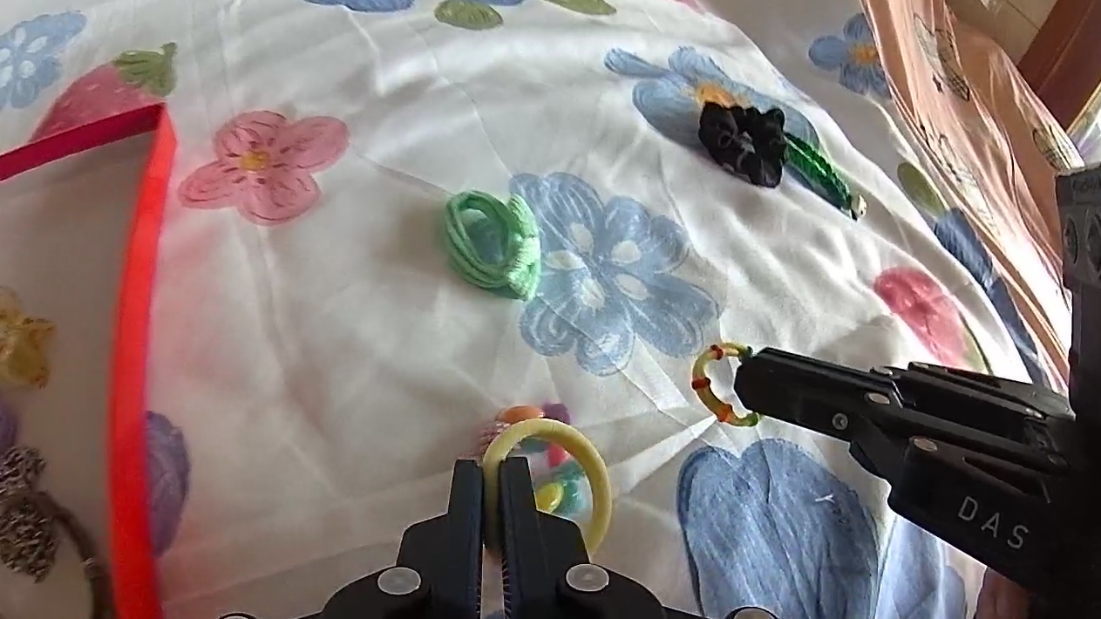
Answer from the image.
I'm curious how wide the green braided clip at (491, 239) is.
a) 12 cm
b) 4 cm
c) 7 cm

b)

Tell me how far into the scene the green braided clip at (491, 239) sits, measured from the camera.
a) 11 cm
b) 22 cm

b)

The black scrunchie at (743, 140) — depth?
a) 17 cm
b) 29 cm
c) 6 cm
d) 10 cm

b)

